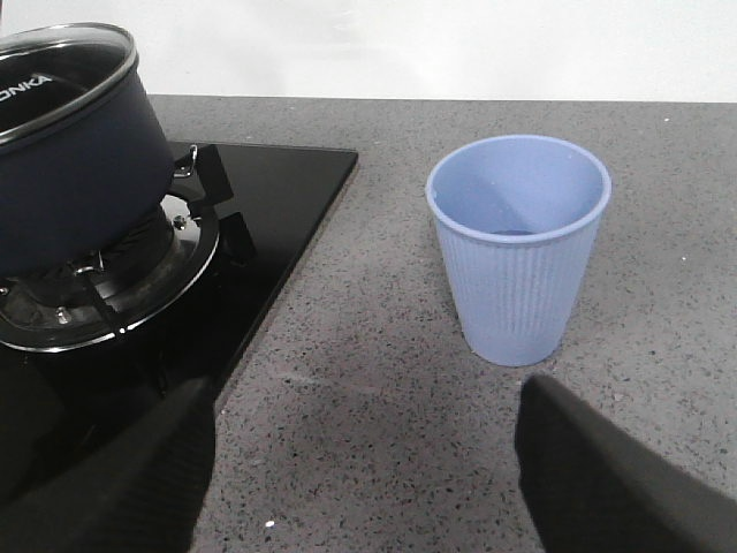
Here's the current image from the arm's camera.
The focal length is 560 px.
Q: To push the ribbed light blue cup out of the shot without it ever being centred, should the camera turn right or left?
A: left
Q: If a spotlight crossed the photo starting at the right edge, would it light the ribbed light blue cup before or after lighting the centre?
A: before
